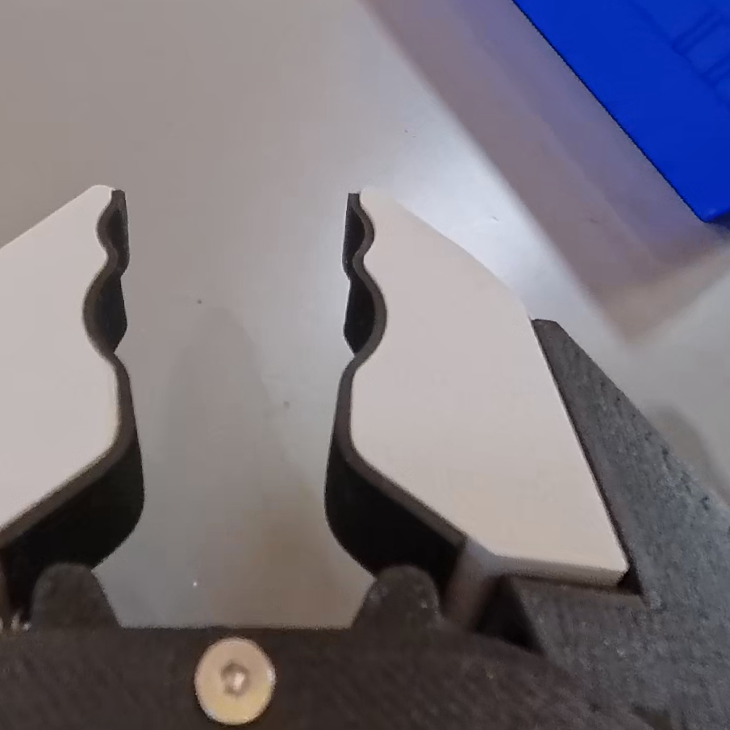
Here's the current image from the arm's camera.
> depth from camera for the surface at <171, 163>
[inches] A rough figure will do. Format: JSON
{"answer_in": 9}
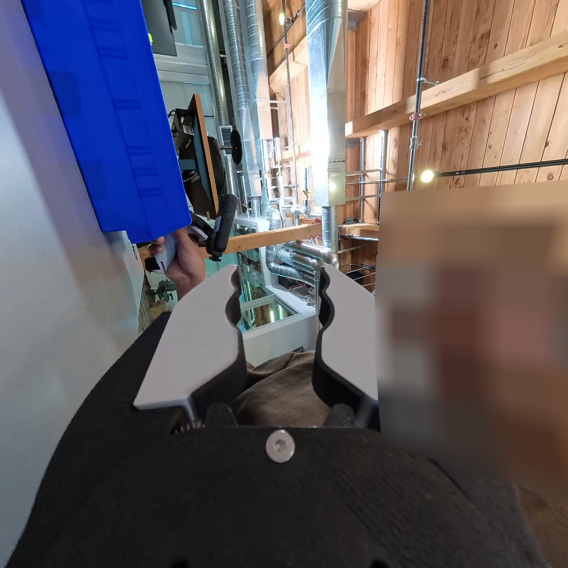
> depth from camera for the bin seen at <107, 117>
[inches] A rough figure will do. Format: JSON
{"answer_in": 10}
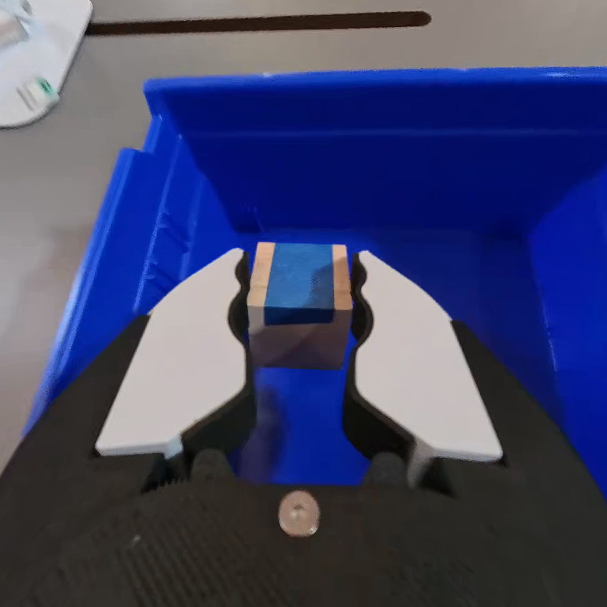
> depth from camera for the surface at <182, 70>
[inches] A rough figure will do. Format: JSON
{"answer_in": 11}
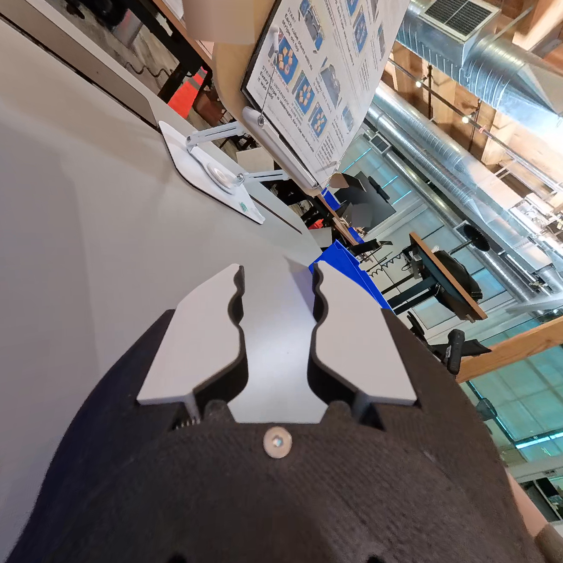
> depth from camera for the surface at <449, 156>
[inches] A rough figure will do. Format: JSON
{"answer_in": 172}
